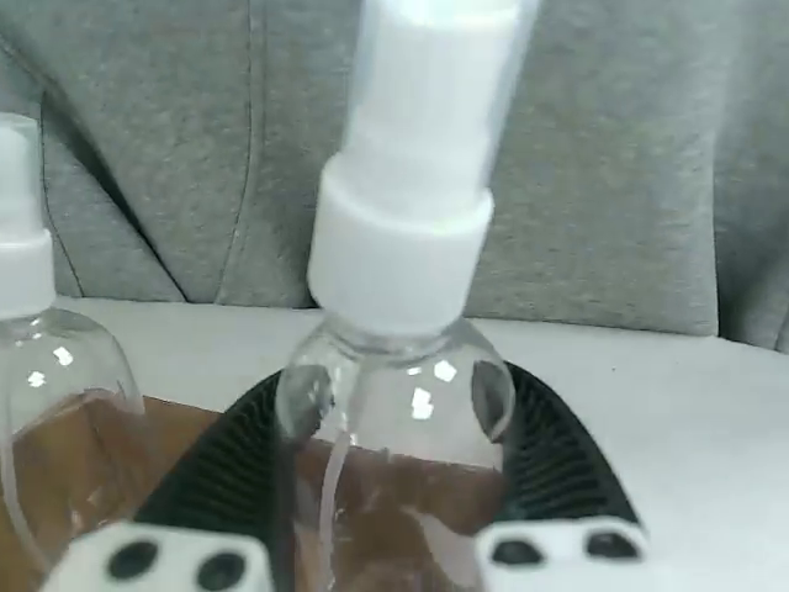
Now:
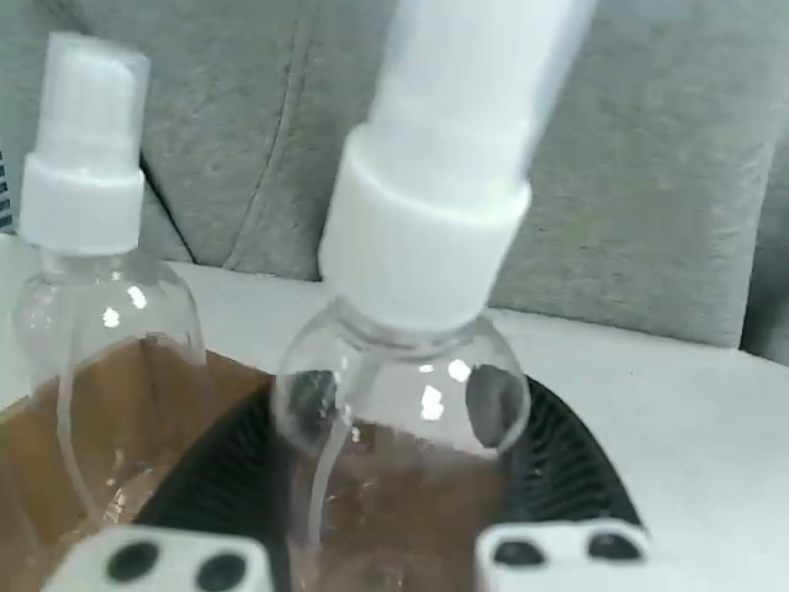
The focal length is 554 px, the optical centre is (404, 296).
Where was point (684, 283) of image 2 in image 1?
[653, 276]
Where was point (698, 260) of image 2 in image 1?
[663, 253]
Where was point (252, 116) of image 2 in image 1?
[222, 155]
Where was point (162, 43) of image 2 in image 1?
[131, 95]
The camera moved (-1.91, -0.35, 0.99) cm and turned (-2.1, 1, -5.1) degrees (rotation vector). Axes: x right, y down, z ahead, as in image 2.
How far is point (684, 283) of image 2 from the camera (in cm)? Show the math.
Same point in image 1: (653, 276)
Lens distortion: small
Corrected for the turn = (653, 276) rotated by (2.1, -1, 5.1) degrees = (643, 278)
Shift in x = 643 - 684 = -41 px
Pixels from centre = 643 - 404 = 239 px
Depth = (focal length × move right - pixels from centre × move ahead) / shift = (554 × (-1.91) - 239 × 0.99) / (-41) = (-1058.14 - 236.61) / (-41) = -1294.75 / (-41) = 31.6 cm
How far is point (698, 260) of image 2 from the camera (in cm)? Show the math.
Same point in image 1: (663, 253)
Lens distortion: small
Corrected for the turn = (663, 253) rotated by (2.1, -1, 5.1) degrees = (656, 256)
Shift in x = 656 - 698 = -42 px
Pixels from centre = 656 - 404 = 252 px
Depth = (focal length × move right - pixels from centre × move ahead) / shift = (554 × (-1.91) - 252 × 0.99) / (-42) = (-1058.14 - 249.48) / (-42) = -1307.62 / (-42) = 31.1 cm
